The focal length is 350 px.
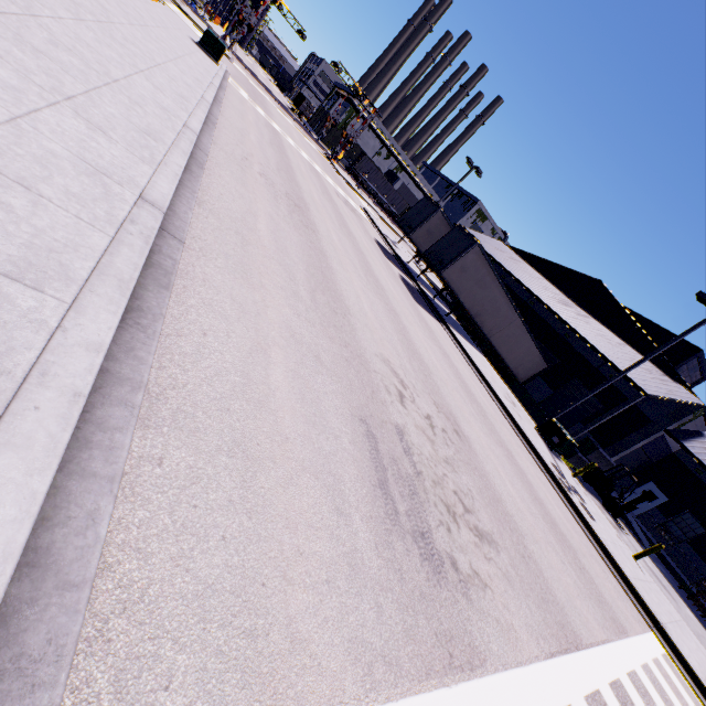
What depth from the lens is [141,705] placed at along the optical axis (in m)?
1.81

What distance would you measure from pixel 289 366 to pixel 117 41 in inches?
393

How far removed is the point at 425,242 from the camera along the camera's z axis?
25.0m

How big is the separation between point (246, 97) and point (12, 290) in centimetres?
2864

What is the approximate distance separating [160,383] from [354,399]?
327cm

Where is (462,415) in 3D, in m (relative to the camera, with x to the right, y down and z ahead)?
(3.28, 1.86, 10.54)

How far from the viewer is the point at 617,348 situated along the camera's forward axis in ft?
79.3

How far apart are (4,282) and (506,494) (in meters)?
9.56

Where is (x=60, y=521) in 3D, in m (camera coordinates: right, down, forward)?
(-1.65, 0.95, 1.99)

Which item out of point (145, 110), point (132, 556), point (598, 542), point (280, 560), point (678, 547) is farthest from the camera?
point (678, 547)

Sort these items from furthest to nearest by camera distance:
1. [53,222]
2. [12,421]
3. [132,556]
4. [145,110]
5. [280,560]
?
[145,110]
[53,222]
[280,560]
[132,556]
[12,421]

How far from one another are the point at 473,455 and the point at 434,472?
290 centimetres

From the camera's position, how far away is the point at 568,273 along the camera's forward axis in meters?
32.2

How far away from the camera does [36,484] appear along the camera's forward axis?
6.05 ft

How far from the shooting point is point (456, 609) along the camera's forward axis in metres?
4.21

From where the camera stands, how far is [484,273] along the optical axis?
71.2 ft

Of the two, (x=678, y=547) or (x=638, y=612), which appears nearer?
(x=638, y=612)

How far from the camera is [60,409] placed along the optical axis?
2.16 meters

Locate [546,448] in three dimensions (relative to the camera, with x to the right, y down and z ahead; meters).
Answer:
(9.39, 4.63, 17.12)

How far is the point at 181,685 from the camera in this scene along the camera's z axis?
1.97 meters

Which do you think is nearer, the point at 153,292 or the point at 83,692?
the point at 83,692

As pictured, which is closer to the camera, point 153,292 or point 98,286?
point 98,286

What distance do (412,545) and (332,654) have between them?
1.90m
